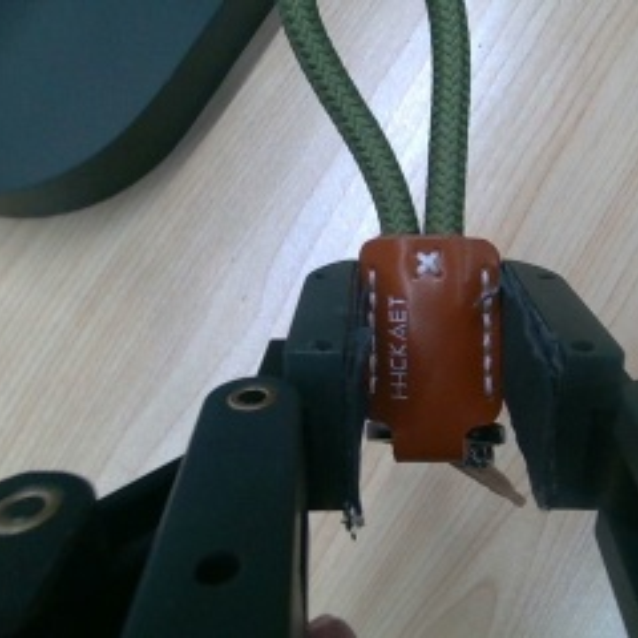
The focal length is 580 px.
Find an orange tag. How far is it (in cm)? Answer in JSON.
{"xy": [429, 272], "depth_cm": 9.8}
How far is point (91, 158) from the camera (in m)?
0.20
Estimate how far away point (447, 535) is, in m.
0.21
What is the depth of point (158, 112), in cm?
20.4
